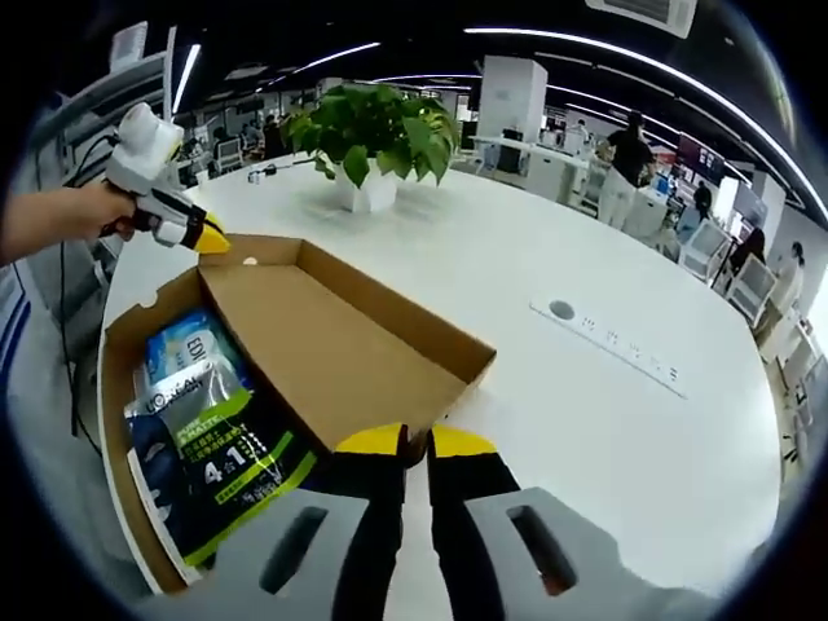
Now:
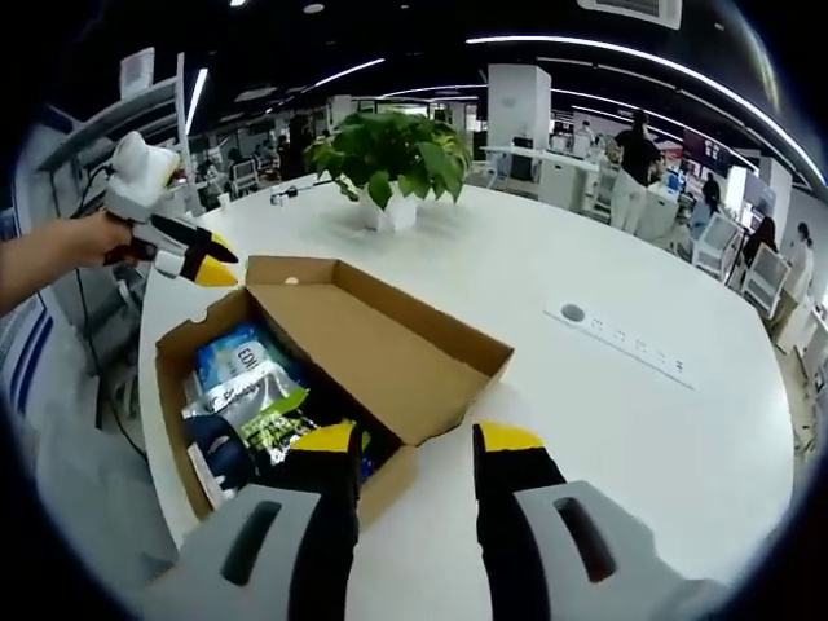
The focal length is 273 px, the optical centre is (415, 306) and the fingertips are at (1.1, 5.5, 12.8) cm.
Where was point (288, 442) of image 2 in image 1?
[225, 456]
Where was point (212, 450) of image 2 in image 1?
[149, 459]
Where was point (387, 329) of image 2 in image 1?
[351, 320]
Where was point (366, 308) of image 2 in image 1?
[330, 295]
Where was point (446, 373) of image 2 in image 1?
[416, 377]
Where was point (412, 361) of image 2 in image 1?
[375, 361]
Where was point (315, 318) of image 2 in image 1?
[266, 306]
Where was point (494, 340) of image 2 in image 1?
[475, 341]
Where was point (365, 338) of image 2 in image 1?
[322, 330]
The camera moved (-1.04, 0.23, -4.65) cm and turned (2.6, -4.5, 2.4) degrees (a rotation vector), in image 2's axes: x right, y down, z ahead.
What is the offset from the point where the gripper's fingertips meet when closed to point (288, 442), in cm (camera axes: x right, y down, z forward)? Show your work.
Match in image 1: (225, 456)
Lens distortion: too large to triangulate
Depth ≈ 17.4 cm
Right of the camera ≈ -9.8 cm
Down from the camera ≈ 10.5 cm
From the fingertips = (right, down, depth) − fingertips = (-9.8, 10.5, 17.4) − (1.1, 5.5, 12.8) = (-10.9, 5.0, 4.6) cm
Between the fingers? no
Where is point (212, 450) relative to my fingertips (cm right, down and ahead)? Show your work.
Match in image 1: (149, 459)
Lens distortion: too large to triangulate
Depth ≈ 15.1 cm
Right of the camera ≈ -16.3 cm
Down from the camera ≈ 11.7 cm
From the fingertips = (right, down, depth) − fingertips = (-16.3, 11.7, 15.1) − (1.1, 5.5, 12.8) = (-17.4, 6.2, 2.3) cm
Between the fingers? no
